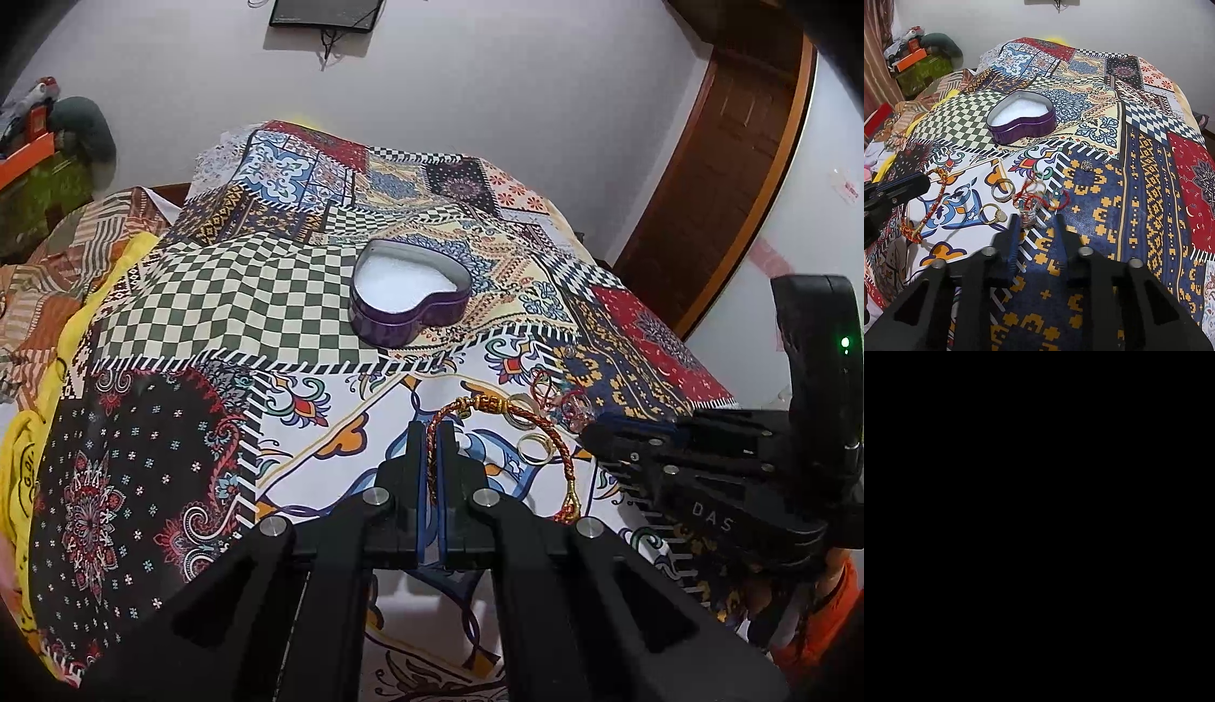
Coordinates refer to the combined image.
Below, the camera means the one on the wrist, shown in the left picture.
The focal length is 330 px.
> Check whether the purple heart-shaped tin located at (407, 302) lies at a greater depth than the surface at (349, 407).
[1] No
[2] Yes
[2] Yes
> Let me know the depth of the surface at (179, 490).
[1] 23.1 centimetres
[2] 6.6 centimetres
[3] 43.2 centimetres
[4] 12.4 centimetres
[4] 12.4 centimetres
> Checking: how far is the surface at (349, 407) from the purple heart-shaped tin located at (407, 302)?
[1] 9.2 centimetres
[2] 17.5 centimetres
[1] 9.2 centimetres
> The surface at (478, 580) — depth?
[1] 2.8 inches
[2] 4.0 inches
[2] 4.0 inches
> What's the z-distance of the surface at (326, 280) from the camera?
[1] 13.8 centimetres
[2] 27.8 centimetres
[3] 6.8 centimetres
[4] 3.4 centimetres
[2] 27.8 centimetres
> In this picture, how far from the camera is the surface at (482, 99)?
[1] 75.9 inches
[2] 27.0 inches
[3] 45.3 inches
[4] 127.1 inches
[3] 45.3 inches
